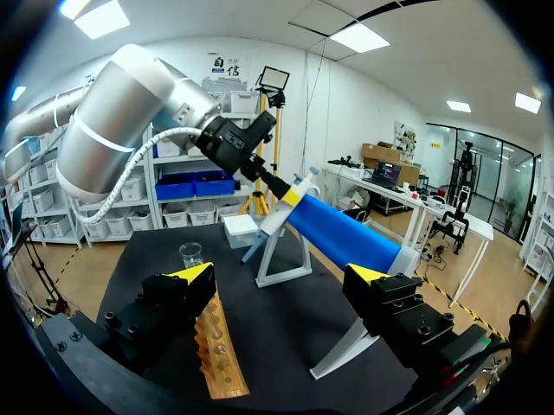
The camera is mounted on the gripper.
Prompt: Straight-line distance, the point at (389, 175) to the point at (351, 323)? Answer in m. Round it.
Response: 1.9 meters

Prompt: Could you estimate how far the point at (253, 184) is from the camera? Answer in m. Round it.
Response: 2.3 meters

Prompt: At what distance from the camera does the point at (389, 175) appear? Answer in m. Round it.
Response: 1.8 meters

